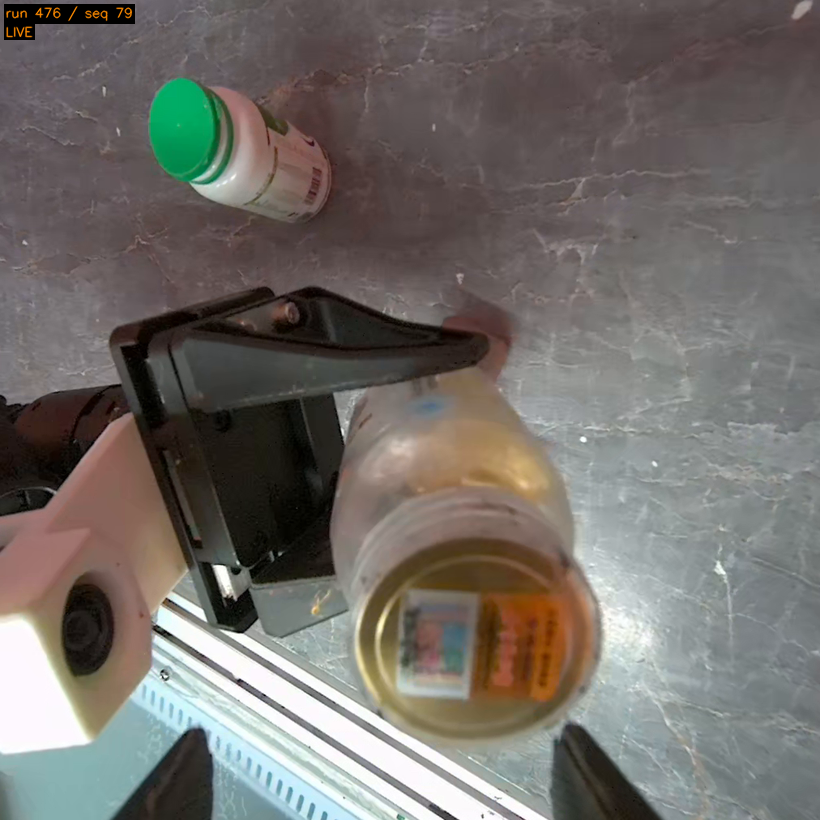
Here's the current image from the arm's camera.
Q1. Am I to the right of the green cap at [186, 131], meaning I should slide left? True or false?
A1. True.

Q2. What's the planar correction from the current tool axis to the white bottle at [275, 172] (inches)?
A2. Left 1.9in / up 3.2in.

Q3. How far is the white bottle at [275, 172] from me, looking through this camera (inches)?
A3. Roughly 11.5in.

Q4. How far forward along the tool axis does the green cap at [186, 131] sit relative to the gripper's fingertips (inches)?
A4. Roughly 9.1in.

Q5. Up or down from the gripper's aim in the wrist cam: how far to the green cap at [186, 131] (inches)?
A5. Up 3.9in.

